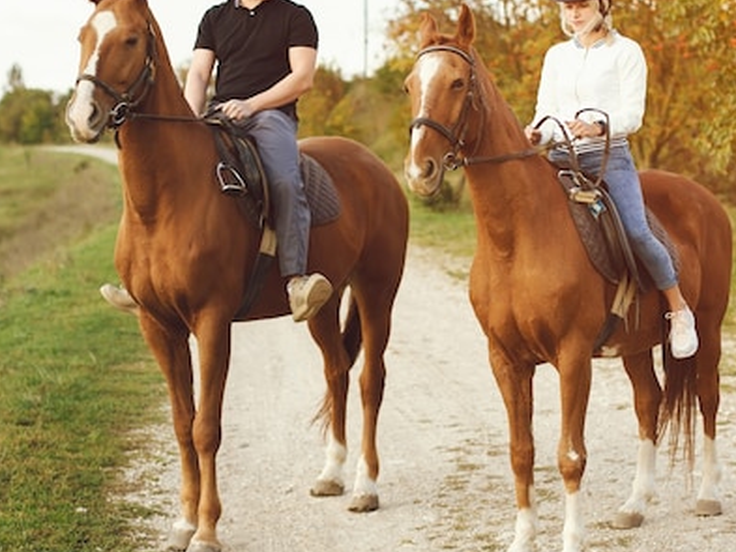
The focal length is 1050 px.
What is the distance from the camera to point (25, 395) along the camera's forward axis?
8928 millimetres

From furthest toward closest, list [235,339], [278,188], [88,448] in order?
[235,339]
[88,448]
[278,188]

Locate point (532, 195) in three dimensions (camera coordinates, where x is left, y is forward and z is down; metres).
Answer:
(-0.82, 5.15, -0.40)

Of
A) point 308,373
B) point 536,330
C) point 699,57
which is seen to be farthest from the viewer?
point 699,57

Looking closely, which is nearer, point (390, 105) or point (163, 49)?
point (163, 49)

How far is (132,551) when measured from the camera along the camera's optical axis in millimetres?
5757

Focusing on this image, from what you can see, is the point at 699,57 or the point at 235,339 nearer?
the point at 235,339

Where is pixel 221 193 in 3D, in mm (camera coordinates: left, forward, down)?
(819, 5877, -463)

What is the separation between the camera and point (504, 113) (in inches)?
202

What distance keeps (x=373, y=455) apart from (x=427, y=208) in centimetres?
2012

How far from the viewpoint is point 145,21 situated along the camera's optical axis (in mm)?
5452

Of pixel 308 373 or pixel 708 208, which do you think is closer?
pixel 708 208

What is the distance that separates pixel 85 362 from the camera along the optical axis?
34.9ft

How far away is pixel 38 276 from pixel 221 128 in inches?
495

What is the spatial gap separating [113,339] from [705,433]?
25.0 feet

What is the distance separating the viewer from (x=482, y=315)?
17.6ft

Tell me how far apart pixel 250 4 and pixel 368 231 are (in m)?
1.71

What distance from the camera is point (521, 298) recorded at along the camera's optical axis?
514 cm

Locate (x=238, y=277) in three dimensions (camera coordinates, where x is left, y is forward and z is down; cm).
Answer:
(73, 591, 1)

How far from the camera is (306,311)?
6083 millimetres

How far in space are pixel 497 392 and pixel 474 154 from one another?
478 cm

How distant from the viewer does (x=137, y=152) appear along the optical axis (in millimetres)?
5592

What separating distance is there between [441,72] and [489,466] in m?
3.40
